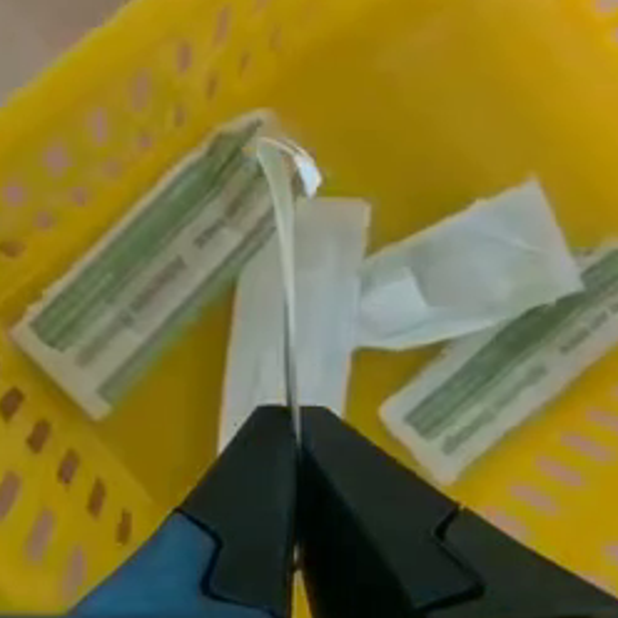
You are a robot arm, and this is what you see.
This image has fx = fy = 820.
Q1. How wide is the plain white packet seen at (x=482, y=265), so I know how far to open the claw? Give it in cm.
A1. The plain white packet seen at (x=482, y=265) is approximately 2.1 cm in width.

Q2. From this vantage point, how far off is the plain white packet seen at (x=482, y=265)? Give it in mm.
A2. From where the picture was taken, the plain white packet seen at (x=482, y=265) is about 149 mm away.

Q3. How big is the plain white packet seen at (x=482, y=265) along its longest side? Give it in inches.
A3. A ruler laid along the plain white packet seen at (x=482, y=265) would read about 1.6 in.

